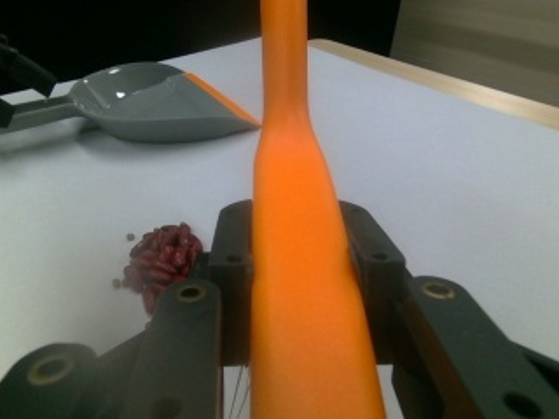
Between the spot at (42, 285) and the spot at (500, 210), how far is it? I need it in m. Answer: 0.281 m
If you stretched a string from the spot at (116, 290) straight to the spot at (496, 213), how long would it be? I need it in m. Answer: 0.235 m
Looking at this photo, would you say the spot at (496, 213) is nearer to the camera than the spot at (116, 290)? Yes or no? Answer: no
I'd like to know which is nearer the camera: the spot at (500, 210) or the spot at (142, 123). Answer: the spot at (500, 210)
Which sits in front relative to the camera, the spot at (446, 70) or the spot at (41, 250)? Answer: the spot at (41, 250)
